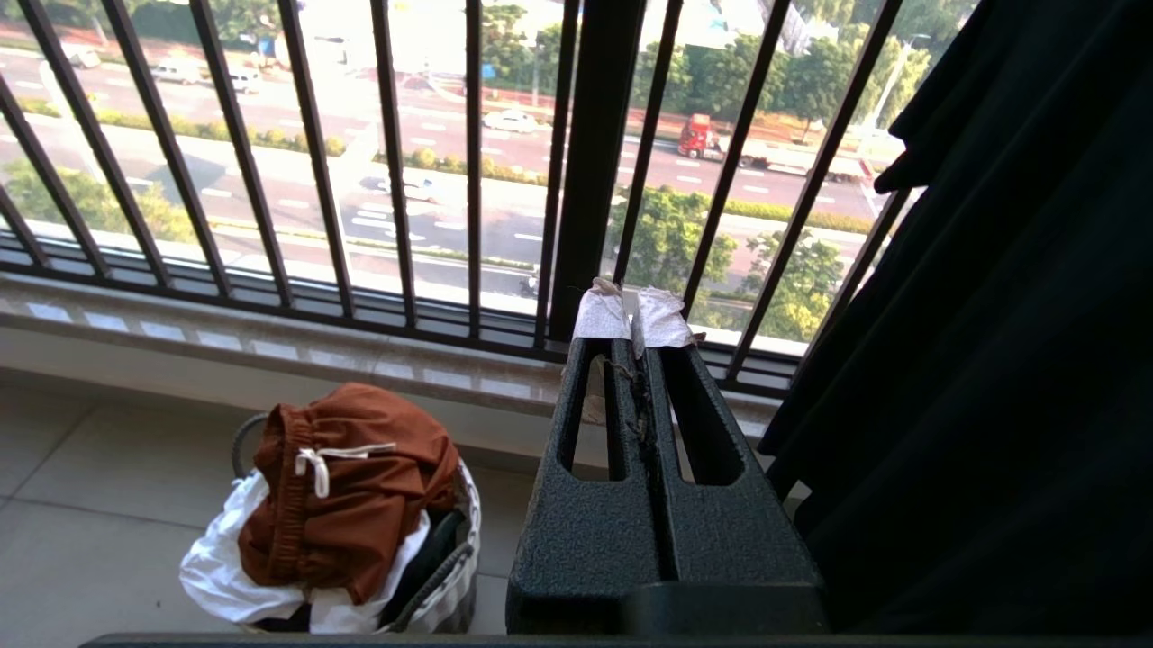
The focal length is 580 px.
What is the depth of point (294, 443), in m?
0.806
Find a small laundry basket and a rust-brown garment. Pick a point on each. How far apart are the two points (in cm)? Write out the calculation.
Small laundry basket: at (442, 604), depth ≈ 80.5 cm
Rust-brown garment: at (318, 541), depth ≈ 76.2 cm
Gap in the image plane ≈ 18.6 cm
Depth gap = 80.5 − 76.2 = 4.3 cm
Straight-line distance = √(gap in the image plane² + depth gap²) = √(18.6² + 4.3²) = 19.1 cm
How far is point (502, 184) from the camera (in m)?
1.006
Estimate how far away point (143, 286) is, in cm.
123.2
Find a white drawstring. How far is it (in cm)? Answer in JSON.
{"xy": [310, 455], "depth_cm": 79.2}
